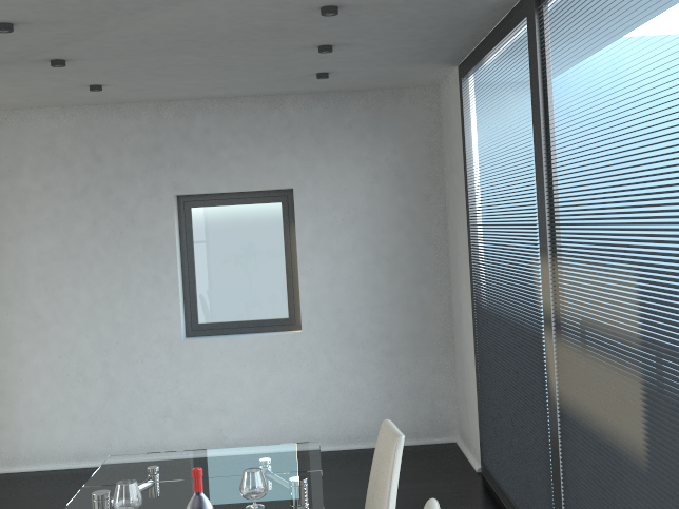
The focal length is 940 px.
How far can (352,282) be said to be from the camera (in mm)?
7074

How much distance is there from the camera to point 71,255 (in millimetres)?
6995

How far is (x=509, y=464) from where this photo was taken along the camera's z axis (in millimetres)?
5269

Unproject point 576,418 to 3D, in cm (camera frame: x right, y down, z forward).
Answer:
(97, 67, 383)

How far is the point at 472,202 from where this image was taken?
6004mm

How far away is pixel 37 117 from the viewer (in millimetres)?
6957

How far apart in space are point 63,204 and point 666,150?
5178 mm

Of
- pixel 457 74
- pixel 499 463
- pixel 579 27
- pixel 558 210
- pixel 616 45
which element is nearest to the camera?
pixel 616 45

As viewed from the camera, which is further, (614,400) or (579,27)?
(579,27)

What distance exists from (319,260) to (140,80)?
6.38ft

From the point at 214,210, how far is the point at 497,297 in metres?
2.68

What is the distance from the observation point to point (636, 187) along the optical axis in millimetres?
3066

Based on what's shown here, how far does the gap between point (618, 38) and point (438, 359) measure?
426cm

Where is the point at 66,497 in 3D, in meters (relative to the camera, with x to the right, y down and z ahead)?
(-1.81, 1.61, 6.23)

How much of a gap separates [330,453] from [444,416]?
35.9 inches

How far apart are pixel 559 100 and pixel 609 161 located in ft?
2.21

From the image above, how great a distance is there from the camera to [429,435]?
7.13 meters

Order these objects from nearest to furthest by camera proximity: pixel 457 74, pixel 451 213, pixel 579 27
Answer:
pixel 579 27 < pixel 457 74 < pixel 451 213

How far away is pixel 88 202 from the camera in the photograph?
699 cm

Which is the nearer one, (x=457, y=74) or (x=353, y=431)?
(x=457, y=74)

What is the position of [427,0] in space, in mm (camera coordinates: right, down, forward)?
(403, -1162, 4260)

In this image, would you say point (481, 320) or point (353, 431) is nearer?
point (481, 320)

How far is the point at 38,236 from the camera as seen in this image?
698cm
